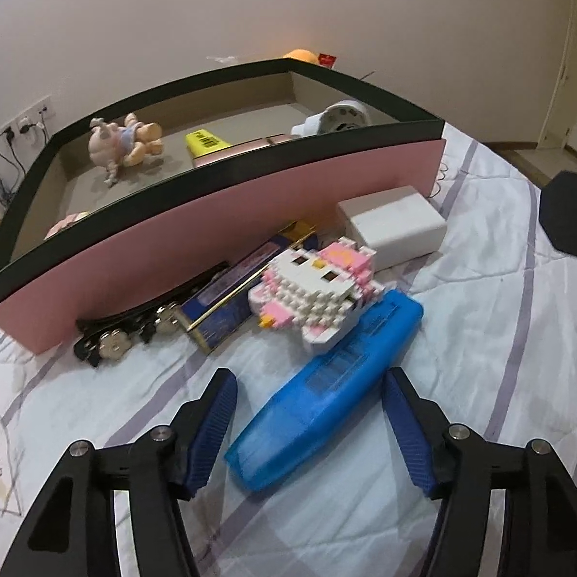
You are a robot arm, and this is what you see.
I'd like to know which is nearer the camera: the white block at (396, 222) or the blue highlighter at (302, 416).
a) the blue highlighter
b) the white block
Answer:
a
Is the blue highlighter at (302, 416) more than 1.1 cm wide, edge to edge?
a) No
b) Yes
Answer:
b
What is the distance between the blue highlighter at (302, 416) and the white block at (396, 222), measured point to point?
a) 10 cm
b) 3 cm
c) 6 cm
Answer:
a
